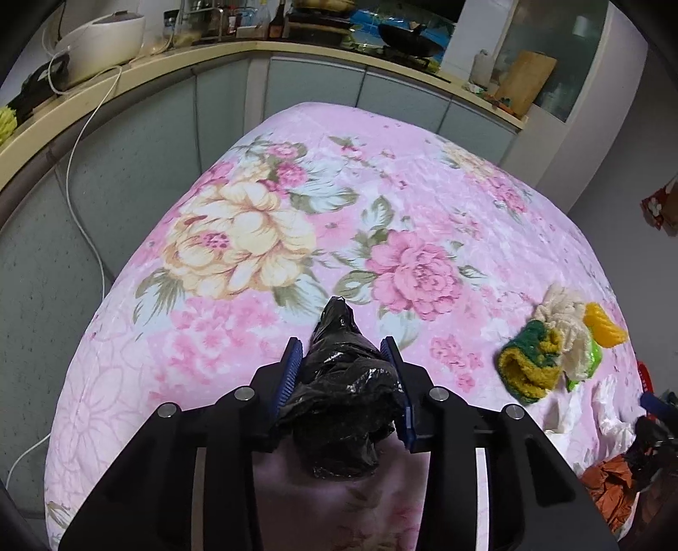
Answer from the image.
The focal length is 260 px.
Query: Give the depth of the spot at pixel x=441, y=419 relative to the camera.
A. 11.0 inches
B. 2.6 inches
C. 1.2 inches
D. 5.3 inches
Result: B.
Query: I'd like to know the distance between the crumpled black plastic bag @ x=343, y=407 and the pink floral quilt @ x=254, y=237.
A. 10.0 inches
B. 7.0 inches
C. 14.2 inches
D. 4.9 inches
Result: D.
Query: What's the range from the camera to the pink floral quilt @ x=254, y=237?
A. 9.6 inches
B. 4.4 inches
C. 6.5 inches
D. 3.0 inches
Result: C.
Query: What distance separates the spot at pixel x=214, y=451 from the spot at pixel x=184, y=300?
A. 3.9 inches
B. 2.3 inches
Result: A.
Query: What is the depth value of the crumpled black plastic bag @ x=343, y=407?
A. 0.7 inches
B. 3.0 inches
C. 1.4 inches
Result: B.
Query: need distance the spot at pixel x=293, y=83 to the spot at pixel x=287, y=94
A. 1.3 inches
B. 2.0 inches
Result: B.
